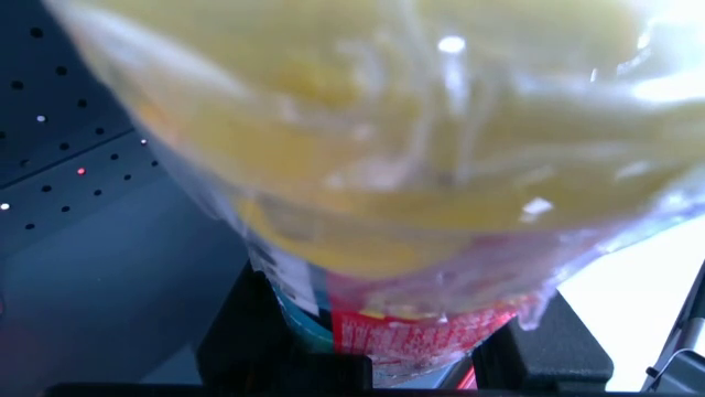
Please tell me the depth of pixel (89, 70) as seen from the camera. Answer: approx. 24.5 cm
